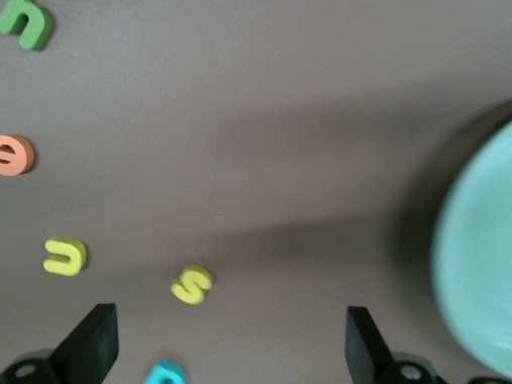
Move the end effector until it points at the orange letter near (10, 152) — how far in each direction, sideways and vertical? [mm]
left 142 and up 64
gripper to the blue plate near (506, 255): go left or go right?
right
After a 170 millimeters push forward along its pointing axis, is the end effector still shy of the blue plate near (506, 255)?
no
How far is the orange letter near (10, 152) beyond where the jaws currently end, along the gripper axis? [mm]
84
